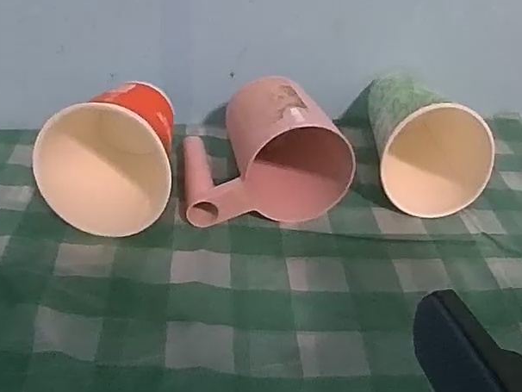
**Question:** would the red paper cup be more than 42 millimetres across
**Answer:** Yes.

**Question:** Point to a green checked table.
**Answer:** 195,376

**Question:** Find the green paper cup. Give the pixel, then the depth in millimetres.
**Answer:** 431,152, 390 millimetres

